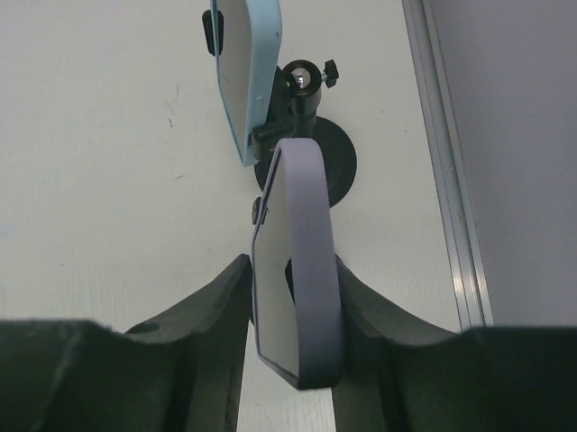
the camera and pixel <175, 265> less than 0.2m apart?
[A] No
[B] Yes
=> A
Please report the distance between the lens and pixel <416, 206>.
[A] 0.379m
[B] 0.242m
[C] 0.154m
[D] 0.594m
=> A
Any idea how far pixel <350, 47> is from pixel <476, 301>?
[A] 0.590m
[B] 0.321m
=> B
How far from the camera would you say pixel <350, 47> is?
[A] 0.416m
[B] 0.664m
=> A
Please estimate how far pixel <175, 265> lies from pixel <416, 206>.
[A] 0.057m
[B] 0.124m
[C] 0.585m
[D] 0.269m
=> D
